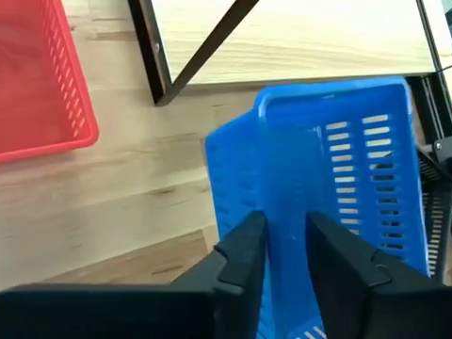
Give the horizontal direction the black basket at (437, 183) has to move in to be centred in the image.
left
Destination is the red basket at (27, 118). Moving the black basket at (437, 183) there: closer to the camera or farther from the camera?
closer
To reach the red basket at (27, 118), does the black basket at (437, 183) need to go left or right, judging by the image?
left
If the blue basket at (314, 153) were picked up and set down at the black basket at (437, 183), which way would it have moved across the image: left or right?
right
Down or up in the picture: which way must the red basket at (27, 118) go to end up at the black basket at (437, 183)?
down
